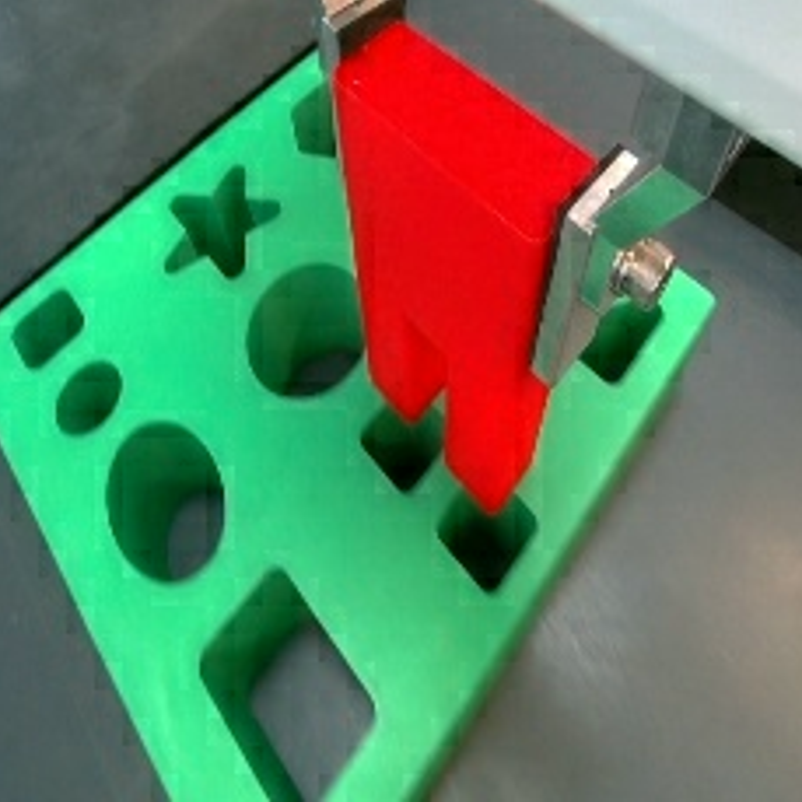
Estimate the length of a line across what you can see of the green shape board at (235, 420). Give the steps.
Real span ≈ 24.1 cm
Edge pixels: (25, 295), (536, 600)
Span in the image = √((536 - 25)² + (600 - 295)²) = 595 px
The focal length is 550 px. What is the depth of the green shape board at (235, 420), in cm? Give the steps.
Depth = focal length × real span / span in the image = 550 × 24.1 / 595 = 22.3 cm
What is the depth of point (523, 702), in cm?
20.9
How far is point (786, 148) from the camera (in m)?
0.064
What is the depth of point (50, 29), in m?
0.313
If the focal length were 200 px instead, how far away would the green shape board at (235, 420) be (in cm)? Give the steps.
Depth = focal length × real span / span in the image = 200 × 24.1 / 595 = 8.1 cm
